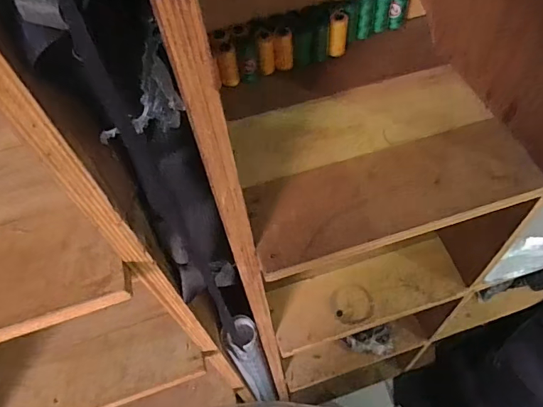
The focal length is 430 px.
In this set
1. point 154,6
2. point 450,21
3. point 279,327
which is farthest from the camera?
point 279,327

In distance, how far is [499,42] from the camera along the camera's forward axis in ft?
1.502

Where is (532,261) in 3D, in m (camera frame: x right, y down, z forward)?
(0.430, 0.095, 0.697)

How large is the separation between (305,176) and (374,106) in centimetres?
13.4

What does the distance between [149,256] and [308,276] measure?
1.159ft

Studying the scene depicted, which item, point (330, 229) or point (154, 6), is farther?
point (330, 229)

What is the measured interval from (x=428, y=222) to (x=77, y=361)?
54.6 centimetres

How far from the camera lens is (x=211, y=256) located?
439mm

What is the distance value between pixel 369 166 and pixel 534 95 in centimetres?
18.1

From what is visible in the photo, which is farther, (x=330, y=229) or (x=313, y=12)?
(x=313, y=12)

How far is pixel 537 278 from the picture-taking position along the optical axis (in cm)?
96.4

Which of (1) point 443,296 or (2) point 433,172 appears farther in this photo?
(1) point 443,296

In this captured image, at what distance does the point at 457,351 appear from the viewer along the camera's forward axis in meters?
1.102

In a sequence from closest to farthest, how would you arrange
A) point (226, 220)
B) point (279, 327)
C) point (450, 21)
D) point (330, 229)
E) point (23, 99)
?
point (23, 99)
point (226, 220)
point (330, 229)
point (450, 21)
point (279, 327)

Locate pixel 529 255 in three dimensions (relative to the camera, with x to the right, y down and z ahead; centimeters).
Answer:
(42.3, 8.4, 69.3)

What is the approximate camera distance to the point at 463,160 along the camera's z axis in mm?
467

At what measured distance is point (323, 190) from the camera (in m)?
0.456

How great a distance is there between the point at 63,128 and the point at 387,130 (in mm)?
355

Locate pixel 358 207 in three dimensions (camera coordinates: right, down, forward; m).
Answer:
(0.091, 0.003, 0.446)

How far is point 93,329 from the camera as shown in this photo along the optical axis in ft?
2.246

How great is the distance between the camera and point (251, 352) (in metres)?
0.774

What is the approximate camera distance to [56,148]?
0.874 feet

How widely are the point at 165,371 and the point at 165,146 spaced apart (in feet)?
1.501
